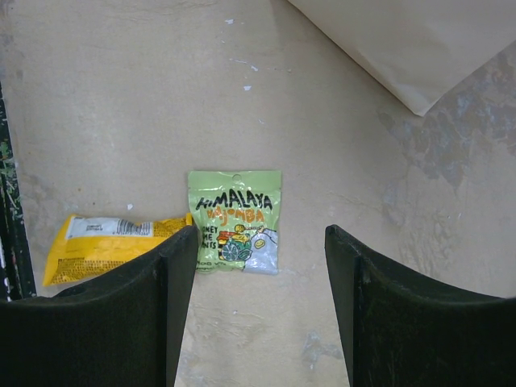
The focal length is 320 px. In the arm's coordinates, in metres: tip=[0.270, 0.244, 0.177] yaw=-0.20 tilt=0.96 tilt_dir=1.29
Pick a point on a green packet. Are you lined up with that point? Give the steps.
Green packet: at (234, 205)
Where the gripper would land if lowered vertically: (245, 224)
Error right in the picture ~ -0.010 m
Error up in the picture ~ 0.018 m
Picture right, in the arm's axes = (cos(yaw), sin(yaw)) = (cos(-0.20), sin(-0.20)) = (0.980, -0.199)
Picture up, in the arm's axes = (-sin(yaw), cos(yaw)) = (0.199, 0.980)
Move = error right * picture right + error up * picture up = -0.010 * (0.980, -0.199) + 0.018 * (0.199, 0.980) = (-0.006, 0.020) m
New position = tip + move = (0.270, 0.244) + (-0.006, 0.020) = (0.264, 0.264) m
Distance to move = sqrt((-0.006)**2 + 0.020**2) = 0.021 m
Lined up (within 0.02 m)? 0.021 >= 0.02, so no
